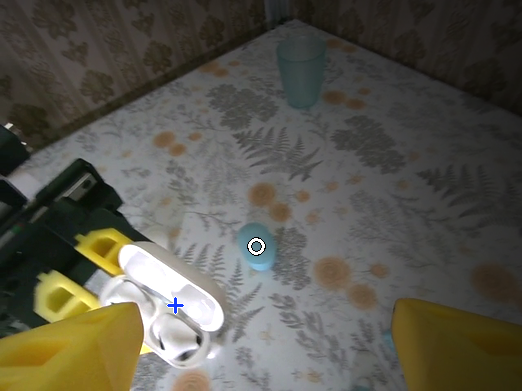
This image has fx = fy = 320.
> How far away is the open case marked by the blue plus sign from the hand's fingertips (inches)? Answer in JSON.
{"answer_in": 2.9}
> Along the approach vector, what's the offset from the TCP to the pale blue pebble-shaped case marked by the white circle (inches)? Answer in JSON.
{"answer_in": 9.6}
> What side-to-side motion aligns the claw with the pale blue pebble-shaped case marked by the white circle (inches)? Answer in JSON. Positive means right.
{"right_in": -0.3}
